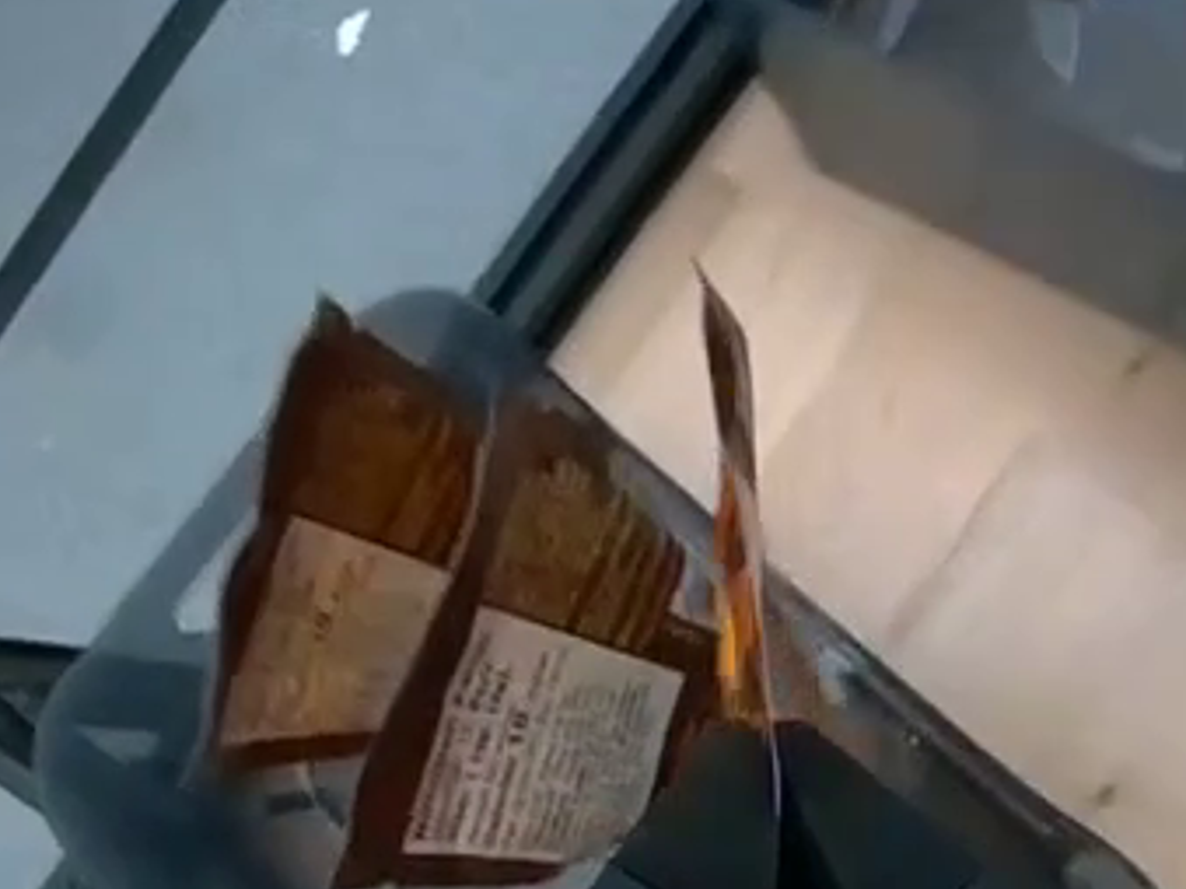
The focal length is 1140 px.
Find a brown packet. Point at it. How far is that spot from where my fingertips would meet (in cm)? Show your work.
Where the fingertips would meet: pixel (764, 787), depth ≈ 11.0 cm
Brown packet: pixel (337, 582), depth ≈ 18.5 cm
Forward = object depth − fingertip depth = 18.5 − 11.0 = 7.5 cm
Right of the fingertips ≈ -6.3 cm
Down from the fingertips ≈ -2.0 cm
Total distance = √(forward² + right² + down²) = √(7.5² + (-6.3)² + (-2.0)²) = 10.0 cm
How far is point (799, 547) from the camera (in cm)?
27.6
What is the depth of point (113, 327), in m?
1.405
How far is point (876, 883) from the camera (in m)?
0.072
